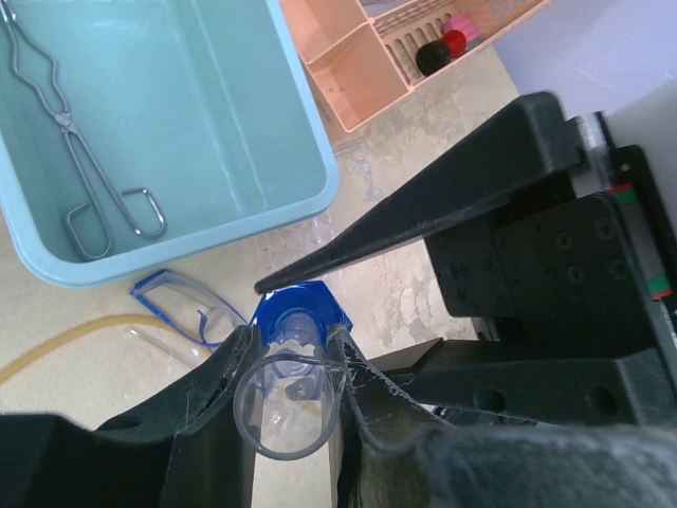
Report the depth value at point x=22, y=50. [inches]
around 14.6 inches
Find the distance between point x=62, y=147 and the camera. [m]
around 0.377 meters
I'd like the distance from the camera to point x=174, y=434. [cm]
around 6.1 centimeters
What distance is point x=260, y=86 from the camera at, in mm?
around 376 millimeters
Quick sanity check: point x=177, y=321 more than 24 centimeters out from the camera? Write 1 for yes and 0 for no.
1
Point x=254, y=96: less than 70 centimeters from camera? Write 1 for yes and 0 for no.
1
